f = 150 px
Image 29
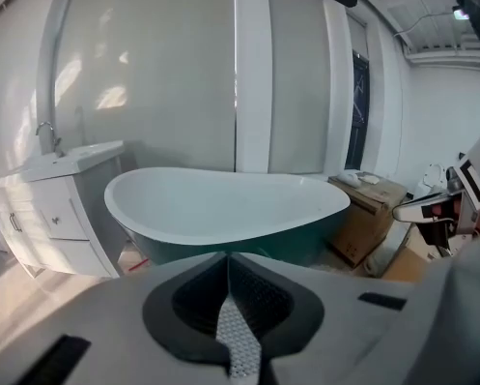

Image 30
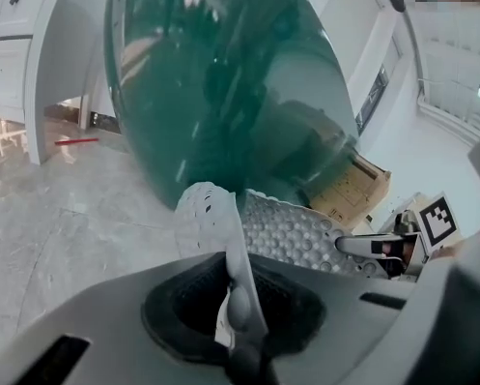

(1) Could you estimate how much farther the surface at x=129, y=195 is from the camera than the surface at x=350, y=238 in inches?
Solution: 9.2
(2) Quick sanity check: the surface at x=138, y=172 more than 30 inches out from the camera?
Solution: no
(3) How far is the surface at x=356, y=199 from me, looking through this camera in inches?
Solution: 29.8
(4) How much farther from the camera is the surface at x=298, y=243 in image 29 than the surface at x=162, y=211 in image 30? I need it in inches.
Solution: 3.2
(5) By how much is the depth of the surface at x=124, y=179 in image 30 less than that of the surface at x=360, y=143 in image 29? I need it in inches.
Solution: 50.0
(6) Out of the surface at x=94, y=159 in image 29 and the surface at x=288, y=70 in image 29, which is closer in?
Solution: surface at x=94, y=159 in image 29
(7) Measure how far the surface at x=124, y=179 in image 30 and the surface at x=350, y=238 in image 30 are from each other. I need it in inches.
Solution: 27.8
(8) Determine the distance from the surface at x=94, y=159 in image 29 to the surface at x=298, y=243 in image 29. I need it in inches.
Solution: 37.5
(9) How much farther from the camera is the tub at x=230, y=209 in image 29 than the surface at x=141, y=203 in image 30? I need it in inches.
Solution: 22.5
